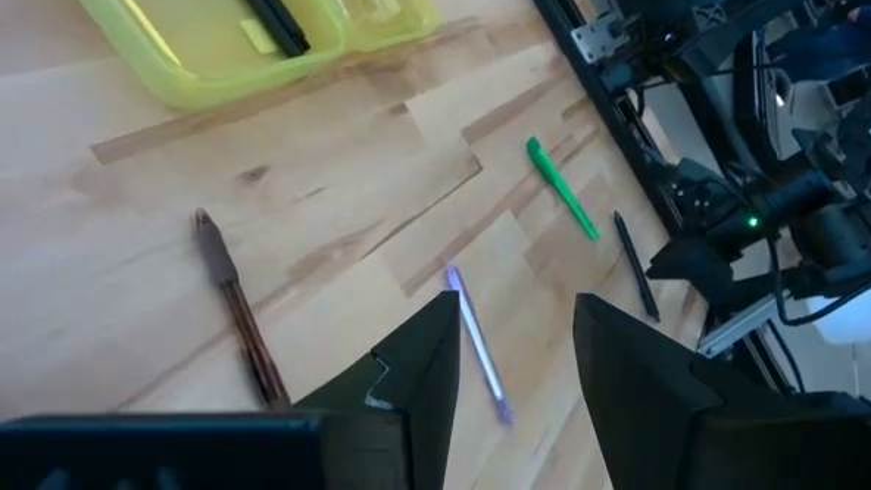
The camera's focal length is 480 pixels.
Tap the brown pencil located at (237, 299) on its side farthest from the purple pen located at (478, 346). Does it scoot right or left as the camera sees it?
Right.
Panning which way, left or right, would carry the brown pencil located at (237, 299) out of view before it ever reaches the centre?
Right.
